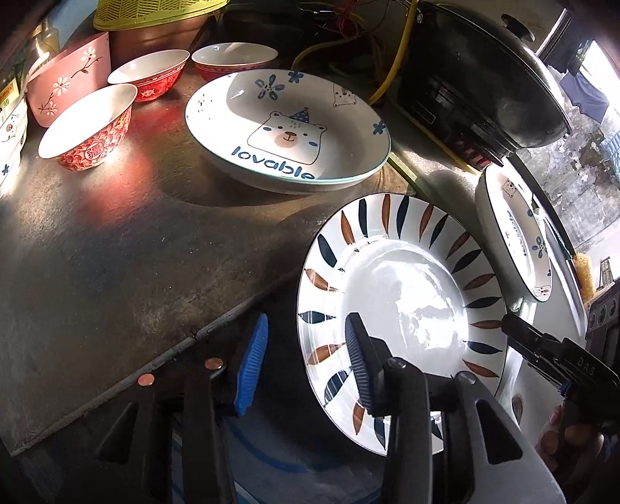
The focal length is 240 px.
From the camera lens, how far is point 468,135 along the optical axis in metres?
0.23

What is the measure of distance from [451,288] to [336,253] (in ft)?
0.39

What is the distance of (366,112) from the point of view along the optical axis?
8.49 inches

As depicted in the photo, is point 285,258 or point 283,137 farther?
point 283,137

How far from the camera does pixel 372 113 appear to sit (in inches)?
8.33

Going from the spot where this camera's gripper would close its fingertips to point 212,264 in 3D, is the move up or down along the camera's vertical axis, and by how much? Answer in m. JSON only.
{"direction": "up", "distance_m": 0.031}

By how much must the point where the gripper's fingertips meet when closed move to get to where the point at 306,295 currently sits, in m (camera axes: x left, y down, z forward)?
(0.001, -0.014, 0.002)

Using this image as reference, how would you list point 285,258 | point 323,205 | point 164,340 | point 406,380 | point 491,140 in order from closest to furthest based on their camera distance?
1. point 406,380
2. point 164,340
3. point 285,258
4. point 323,205
5. point 491,140

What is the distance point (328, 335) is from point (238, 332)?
5.6 centimetres

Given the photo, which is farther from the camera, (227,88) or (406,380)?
(227,88)

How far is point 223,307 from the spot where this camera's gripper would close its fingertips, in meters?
0.05

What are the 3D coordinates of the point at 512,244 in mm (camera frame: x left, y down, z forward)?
(-271, -19, 232)

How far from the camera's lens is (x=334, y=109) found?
0.23 metres

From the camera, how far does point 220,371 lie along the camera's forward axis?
0.238 ft

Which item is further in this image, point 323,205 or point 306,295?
point 323,205

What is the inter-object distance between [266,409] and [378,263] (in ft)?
0.43

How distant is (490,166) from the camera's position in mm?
219

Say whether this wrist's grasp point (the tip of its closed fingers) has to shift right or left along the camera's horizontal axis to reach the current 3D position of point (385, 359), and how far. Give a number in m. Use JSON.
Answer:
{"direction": "right", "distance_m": 0.028}

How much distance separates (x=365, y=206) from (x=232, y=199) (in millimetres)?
101

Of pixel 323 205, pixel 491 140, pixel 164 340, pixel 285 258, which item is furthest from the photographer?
pixel 491 140

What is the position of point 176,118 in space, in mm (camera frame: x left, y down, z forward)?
(145, -152, 198)

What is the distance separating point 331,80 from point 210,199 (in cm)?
26.5

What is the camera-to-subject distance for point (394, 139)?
25.3 centimetres

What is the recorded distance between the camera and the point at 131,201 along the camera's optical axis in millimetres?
149

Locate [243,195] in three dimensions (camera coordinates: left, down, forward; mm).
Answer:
(51, -49, 176)

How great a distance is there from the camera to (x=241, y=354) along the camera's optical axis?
82 millimetres

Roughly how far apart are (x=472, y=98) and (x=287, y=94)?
0.727 ft
